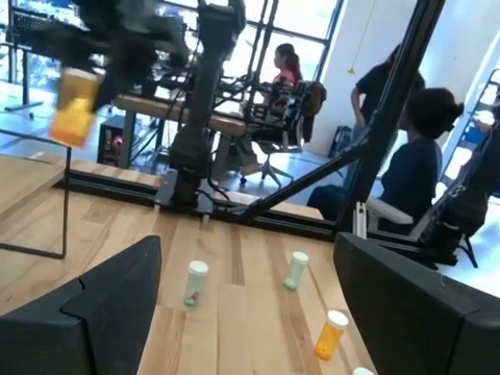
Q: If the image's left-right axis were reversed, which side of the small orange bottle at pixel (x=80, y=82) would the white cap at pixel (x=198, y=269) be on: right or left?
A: left
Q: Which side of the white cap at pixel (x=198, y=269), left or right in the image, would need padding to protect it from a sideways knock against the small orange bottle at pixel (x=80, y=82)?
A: left
